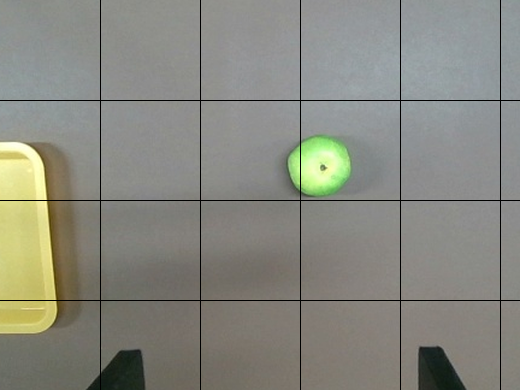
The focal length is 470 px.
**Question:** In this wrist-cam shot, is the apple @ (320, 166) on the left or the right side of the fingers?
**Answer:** right

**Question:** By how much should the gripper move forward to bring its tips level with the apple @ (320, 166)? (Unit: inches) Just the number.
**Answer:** 15.8

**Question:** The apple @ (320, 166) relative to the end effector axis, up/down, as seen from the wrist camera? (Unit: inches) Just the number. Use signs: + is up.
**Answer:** +1.5

